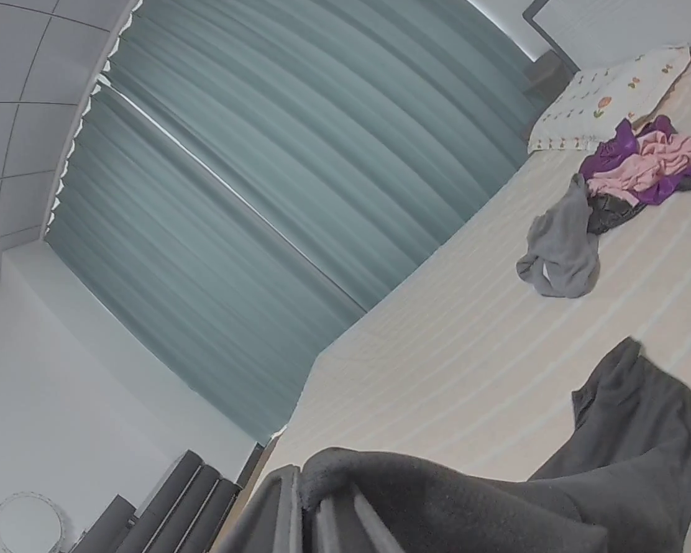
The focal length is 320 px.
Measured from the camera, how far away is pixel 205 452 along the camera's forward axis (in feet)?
7.303

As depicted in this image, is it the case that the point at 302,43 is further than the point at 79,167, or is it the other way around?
the point at 79,167

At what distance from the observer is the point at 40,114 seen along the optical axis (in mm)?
1507

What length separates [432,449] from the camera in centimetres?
55.6

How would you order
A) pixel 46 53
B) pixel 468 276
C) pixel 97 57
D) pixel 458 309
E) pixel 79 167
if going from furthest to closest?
1. pixel 79 167
2. pixel 97 57
3. pixel 46 53
4. pixel 468 276
5. pixel 458 309

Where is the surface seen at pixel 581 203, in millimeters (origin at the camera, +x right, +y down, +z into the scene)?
(493, -156, 596)

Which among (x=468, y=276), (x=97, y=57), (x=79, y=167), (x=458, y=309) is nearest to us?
(x=458, y=309)

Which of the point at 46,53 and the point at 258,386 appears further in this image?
the point at 258,386

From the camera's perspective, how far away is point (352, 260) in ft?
6.400

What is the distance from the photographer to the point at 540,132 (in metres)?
1.195

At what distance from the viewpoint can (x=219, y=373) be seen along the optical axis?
7.936 feet

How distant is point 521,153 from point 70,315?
3418 mm

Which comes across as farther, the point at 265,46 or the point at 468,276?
the point at 265,46

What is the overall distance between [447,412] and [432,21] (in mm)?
1865

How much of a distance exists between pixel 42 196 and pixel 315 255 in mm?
2452

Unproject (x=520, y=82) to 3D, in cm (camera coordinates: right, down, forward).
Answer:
(96.5, -104.4, 151.9)

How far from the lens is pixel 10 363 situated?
65.86 inches

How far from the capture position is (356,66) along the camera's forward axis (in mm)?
1600

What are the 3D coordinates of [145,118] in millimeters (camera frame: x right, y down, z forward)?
(-1327, -1117, 1826)

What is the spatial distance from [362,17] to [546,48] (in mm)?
947

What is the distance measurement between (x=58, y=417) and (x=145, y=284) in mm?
1300

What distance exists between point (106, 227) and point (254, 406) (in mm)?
1930

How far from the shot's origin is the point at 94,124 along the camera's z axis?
1882mm
